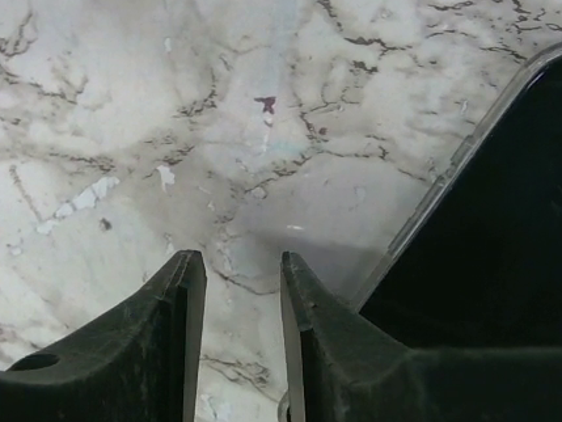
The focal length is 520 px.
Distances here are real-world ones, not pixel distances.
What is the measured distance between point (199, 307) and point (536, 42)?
10.7 centimetres

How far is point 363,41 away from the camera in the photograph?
13.7 centimetres

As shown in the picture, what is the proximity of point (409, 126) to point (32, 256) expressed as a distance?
0.169 m

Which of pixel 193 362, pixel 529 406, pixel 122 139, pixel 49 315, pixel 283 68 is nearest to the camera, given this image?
pixel 529 406

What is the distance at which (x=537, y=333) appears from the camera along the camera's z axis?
0.449ft

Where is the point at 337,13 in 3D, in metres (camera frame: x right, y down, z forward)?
(0.015, -0.053, 0.137)

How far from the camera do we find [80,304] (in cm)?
21.6

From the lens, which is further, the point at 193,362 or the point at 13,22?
the point at 13,22

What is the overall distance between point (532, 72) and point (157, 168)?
0.117 meters

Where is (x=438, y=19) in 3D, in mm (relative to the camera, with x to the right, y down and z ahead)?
(39, -48, 128)

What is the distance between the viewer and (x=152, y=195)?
0.595ft

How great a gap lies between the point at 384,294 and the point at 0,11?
16.9 centimetres

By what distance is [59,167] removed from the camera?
19.5 cm

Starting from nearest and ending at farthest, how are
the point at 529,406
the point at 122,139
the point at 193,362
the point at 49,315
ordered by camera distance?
the point at 529,406, the point at 193,362, the point at 122,139, the point at 49,315

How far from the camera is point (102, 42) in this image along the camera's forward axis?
0.556 feet

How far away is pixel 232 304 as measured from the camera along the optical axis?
7.19 inches

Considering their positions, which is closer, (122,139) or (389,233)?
(389,233)

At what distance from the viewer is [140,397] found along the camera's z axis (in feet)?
0.239

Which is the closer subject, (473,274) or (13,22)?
(473,274)

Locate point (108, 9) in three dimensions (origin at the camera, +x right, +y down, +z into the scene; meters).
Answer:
(-0.057, -0.066, 0.165)

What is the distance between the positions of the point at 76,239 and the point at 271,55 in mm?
113

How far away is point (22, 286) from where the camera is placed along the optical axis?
0.228m

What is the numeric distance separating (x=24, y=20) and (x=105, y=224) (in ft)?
0.263
